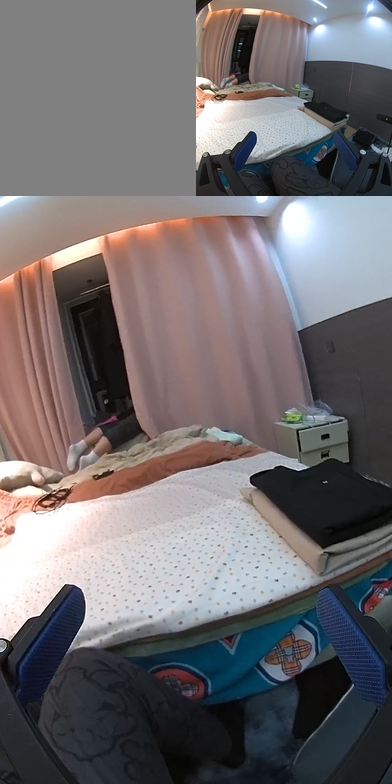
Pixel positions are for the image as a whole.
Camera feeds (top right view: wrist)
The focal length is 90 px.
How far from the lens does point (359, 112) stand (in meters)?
1.31

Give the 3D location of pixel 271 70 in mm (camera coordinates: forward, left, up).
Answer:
(1960, 502, 621)

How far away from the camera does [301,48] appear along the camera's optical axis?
219.7cm

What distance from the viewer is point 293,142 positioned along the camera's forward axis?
0.45 m

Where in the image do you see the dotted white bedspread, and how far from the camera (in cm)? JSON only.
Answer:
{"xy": [263, 120], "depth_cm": 63.0}

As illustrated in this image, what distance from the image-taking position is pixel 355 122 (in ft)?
4.51

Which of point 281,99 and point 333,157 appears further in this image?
point 281,99

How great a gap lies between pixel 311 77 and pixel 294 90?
2.007 ft

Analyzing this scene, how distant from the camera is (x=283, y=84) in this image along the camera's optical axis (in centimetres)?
214.3

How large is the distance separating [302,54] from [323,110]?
197.8cm

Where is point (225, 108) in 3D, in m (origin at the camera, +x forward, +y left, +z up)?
(0.745, 0.714, -0.097)

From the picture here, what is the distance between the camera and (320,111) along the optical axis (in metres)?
0.71

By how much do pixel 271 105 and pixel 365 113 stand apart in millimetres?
1502

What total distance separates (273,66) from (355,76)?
1705 millimetres

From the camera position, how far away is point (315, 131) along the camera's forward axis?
568 mm

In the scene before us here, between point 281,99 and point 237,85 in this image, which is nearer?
point 281,99

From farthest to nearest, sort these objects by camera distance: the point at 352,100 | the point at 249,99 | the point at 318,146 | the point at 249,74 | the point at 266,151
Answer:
the point at 249,74 > the point at 352,100 > the point at 249,99 > the point at 318,146 > the point at 266,151

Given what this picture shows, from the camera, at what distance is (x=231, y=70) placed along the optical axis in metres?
2.24
